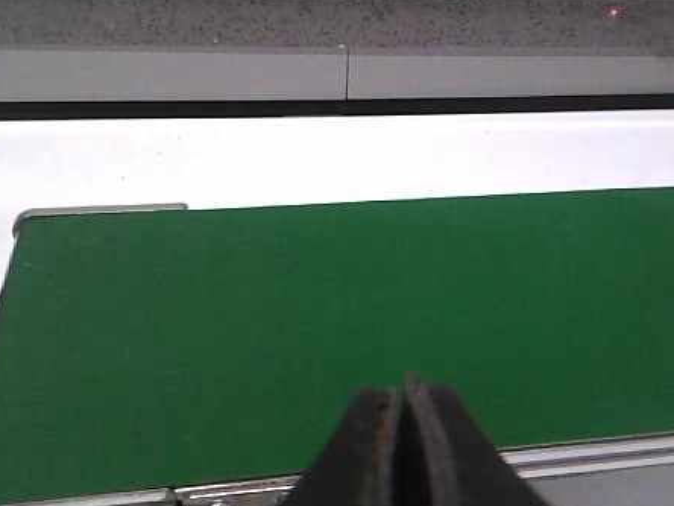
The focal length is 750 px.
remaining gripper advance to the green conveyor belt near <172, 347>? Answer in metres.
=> 0.185
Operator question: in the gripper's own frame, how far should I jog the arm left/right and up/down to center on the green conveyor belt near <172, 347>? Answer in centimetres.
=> left: 9.1, down: 6.9
